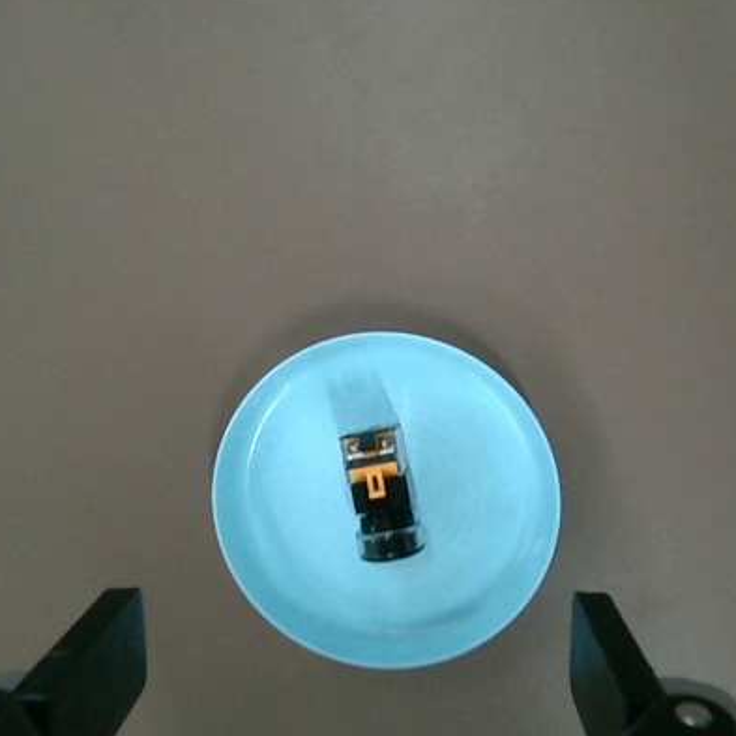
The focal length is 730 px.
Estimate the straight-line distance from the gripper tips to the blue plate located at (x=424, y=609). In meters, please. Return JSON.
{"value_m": 0.253}
